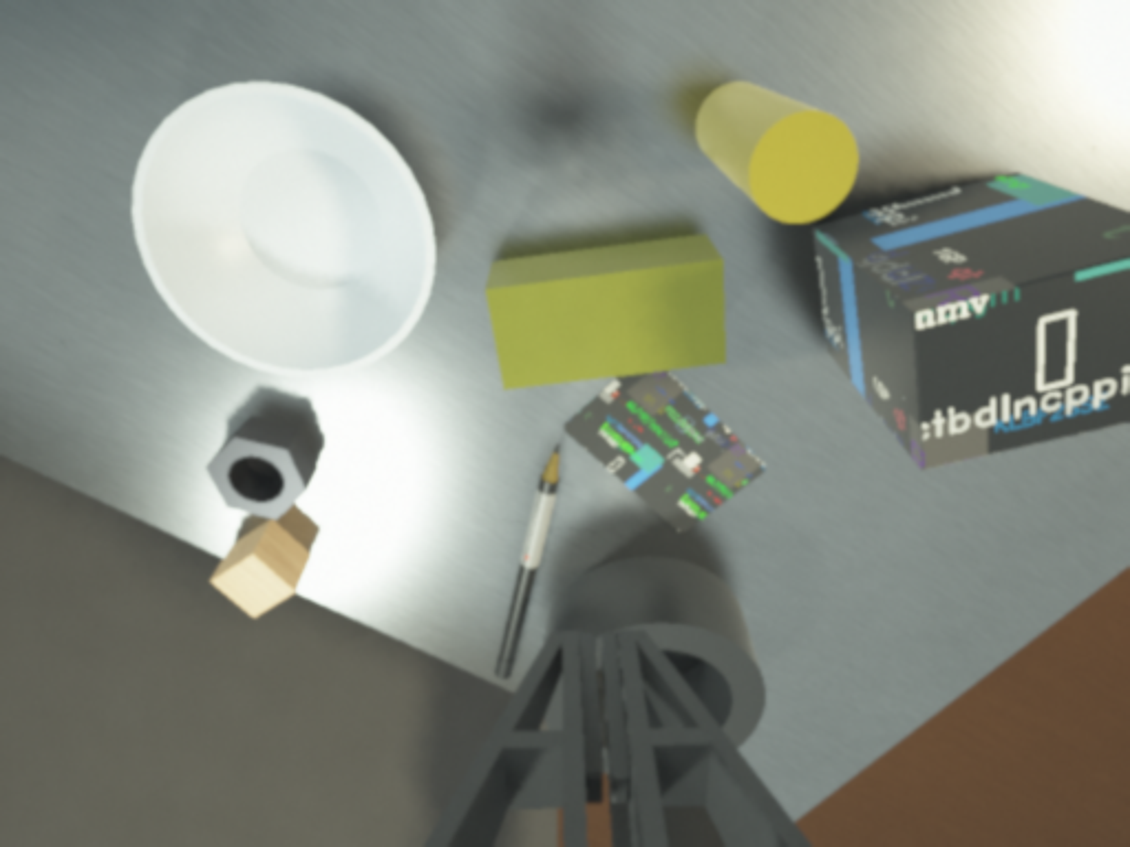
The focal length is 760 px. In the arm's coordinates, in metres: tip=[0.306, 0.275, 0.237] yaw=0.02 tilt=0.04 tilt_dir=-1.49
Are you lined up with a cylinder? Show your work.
Cylinder: at (777, 151)
Spot straight below the gripper: (570, 244)
Gap right in the picture ≈ 0.055 m
Gap up in the picture ≈ 0.050 m
Picture right, in the arm's axes = (cos(yaw), sin(yaw)) = (cos(0.02), sin(0.02)) = (1.000, 0.020)
Picture up, in the arm's axes = (-sin(yaw), cos(yaw)) = (-0.020, 1.000)
Move = gap right * picture right + gap up * picture up = 0.055 * (1.000, 0.020) + 0.050 * (-0.020, 1.000) = (0.054, 0.051) m
New position = tip + move = (0.306, 0.275) + (0.054, 0.051) = (0.360, 0.326) m
Distance to move = sqrt(0.054^2 + 0.051^2) = 0.074 m
Lined up (within 0.02 m)? 0.074 >= 0.02, so no
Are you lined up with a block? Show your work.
Block: at (608, 312)
Spot straight below the gripper: (570, 244)
Gap right in the picture ≈ 0.014 m
Gap up in the picture ≈ -0.015 m
Picture right, in the arm's axes = (cos(yaw), sin(yaw)) = (cos(0.02), sin(0.02)) = (1.000, 0.020)
Picture up, in the arm's axes = (-sin(yaw), cos(yaw)) = (-0.020, 1.000)
Move = gap right * picture right + gap up * picture up = 0.014 * (1.000, 0.020) + (-0.015) * (-0.020, 1.000) = (0.014, -0.015) m
New position = tip + move = (0.306, 0.275) + (0.014, -0.015) = (0.320, 0.260) m
Distance to move = sqrt(0.014^2 + (-0.015)^2) = 0.021 m
Lined up (within 0.02 m)? 0.021 >= 0.02, so no
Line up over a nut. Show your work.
Nut: at (252, 484)
Spot straight below the gripper: (570, 244)
Gap right in the picture ≈ -0.149 m
Gap up in the picture ≈ -0.107 m
Picture right, in the arm's axes = (cos(yaw), sin(yaw)) = (cos(0.02), sin(0.02)) = (1.000, 0.020)
Picture up, in the arm's axes = (-sin(yaw), cos(yaw)) = (-0.020, 1.000)
Move = gap right * picture right + gap up * picture up = -0.149 * (1.000, 0.020) + (-0.107) * (-0.020, 1.000) = (-0.147, -0.110) m
New position = tip + move = (0.306, 0.275) + (-0.147, -0.110) = (0.159, 0.165) m
Distance to move = sqrt((-0.147)^2 + (-0.110)^2) = 0.184 m
Lined up to begin with (within 0.02 m)? 0.184 >= 0.02, so no
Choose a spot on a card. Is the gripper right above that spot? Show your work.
Card: at (665, 446)
Spot straight below the gripper: (570, 244)
Gap right in the picture ≈ 0.043 m
Gap up in the picture ≈ -0.095 m
Picture right, in the arm's axes = (cos(yaw), sin(yaw)) = (cos(0.02), sin(0.02)) = (1.000, 0.020)
Picture up, in the arm's axes = (-sin(yaw), cos(yaw)) = (-0.020, 1.000)
Move = gap right * picture right + gap up * picture up = 0.043 * (1.000, 0.020) + (-0.095) * (-0.020, 1.000) = (0.045, -0.094) m
New position = tip + move = (0.306, 0.275) + (0.045, -0.094) = (0.351, 0.181) m
Distance to move = sqrt(0.045^2 + (-0.094)^2) = 0.104 m
Lined up (within 0.02 m)? 0.104 >= 0.02, so no
